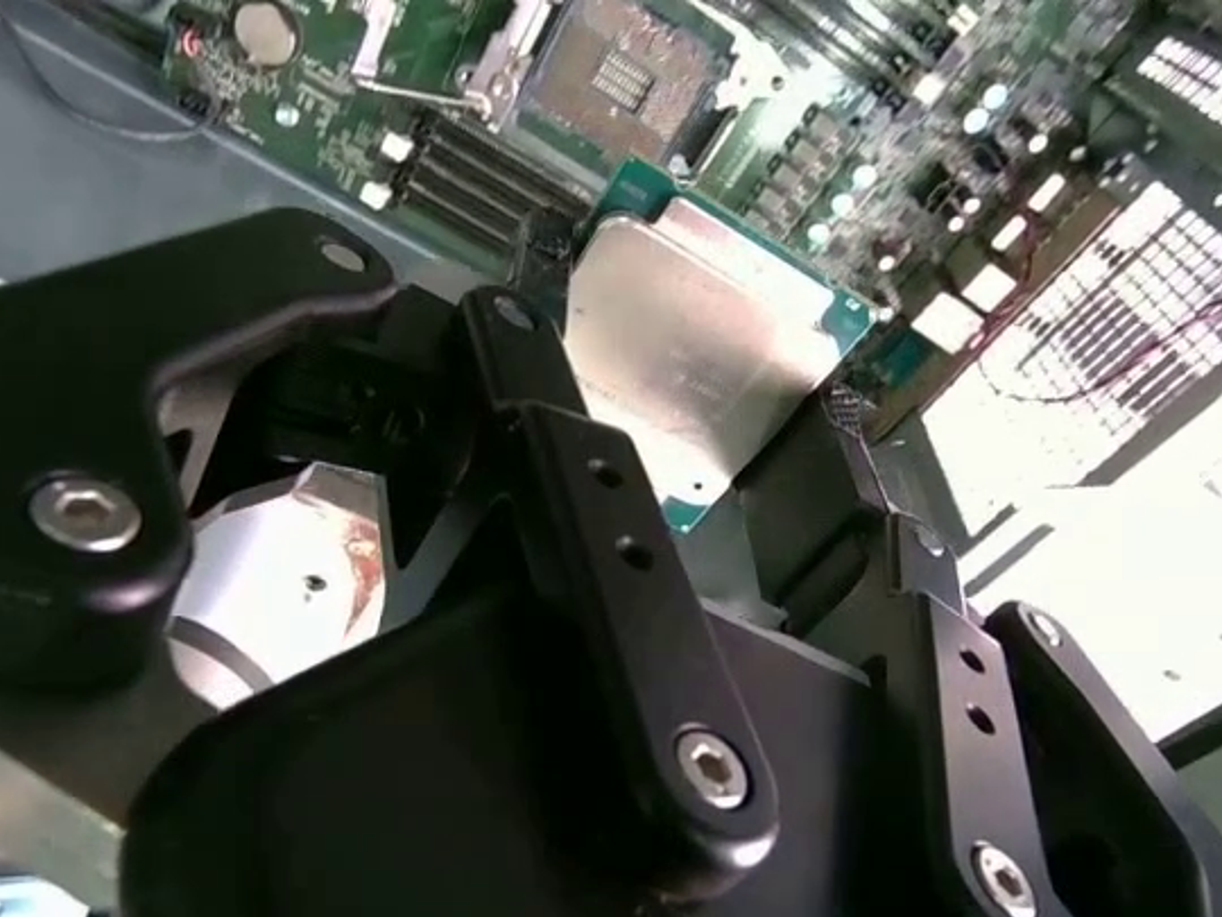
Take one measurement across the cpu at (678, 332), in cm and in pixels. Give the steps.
True size ≈ 4.5 cm
Endpoints: (583, 247), (780, 424)
Size in the image = √((780 − 583)² + (424 − 247)²) = 265 px
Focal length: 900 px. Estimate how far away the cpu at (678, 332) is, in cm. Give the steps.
Depth = focal length × true size / size in the image = 900 × 4.5 / 265 = 15.3 cm
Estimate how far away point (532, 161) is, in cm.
33.4
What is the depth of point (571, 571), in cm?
8.0
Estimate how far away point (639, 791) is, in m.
0.065
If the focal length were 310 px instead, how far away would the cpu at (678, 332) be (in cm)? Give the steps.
Depth = focal length × true size / size in the image = 310 × 4.5 / 265 = 5.3 cm
